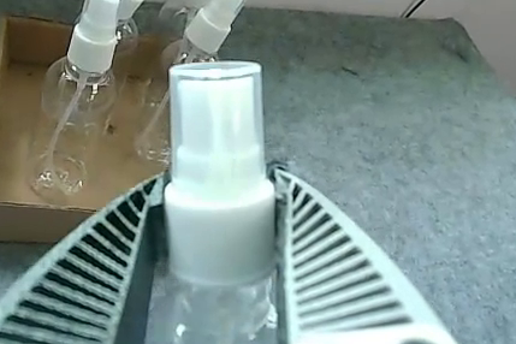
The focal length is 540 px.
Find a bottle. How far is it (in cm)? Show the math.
Location: (79, 83)
Edge pixels: (45, 81), (113, 104)
Span in pixels = √((113 − 45)² + (104 − 81)²) = 72 px
True span ≈ 4.1 cm
Depth = focal length × true span ÷ span in pixels = 540 × 4.1 ÷ 72 = 30.8 cm
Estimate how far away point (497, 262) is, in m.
0.437
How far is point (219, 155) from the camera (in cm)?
11.7
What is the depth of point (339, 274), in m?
0.095
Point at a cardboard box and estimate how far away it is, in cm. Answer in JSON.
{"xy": [10, 213], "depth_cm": 29.1}
